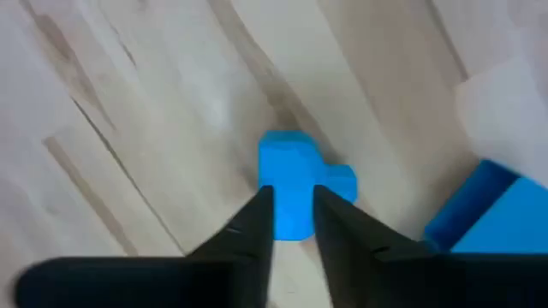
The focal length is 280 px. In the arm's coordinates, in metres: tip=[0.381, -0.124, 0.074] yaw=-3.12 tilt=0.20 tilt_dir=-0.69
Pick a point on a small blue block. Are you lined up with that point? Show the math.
Small blue block: pixel (289, 179)
Where the gripper would land: (304, 173)
Error right in the image ~ -0.007 m
Error up in the image ~ -0.003 m
Image right, in the arm's axes = (cos(yaw), sin(yaw)) = (cos(-3.12), sin(-3.12)) = (-1.000, -0.022)
Image up, in the arm's axes = (-sin(yaw), cos(yaw)) = (0.022, -1.000)
Move = error right * image right + error up * image up = -0.007 * (-1.000, -0.022) + (-0.003) * (0.022, -1.000) = (0.007, 0.003) m
New position = tip + move = (0.381, -0.124) + (0.007, 0.003) = (0.388, -0.121) m
Length of the move = sqrt(0.007**2 + 0.003**2) = 0.008 m
Lined up (within 0.02 m)? 0.008 < 0.02, so yes
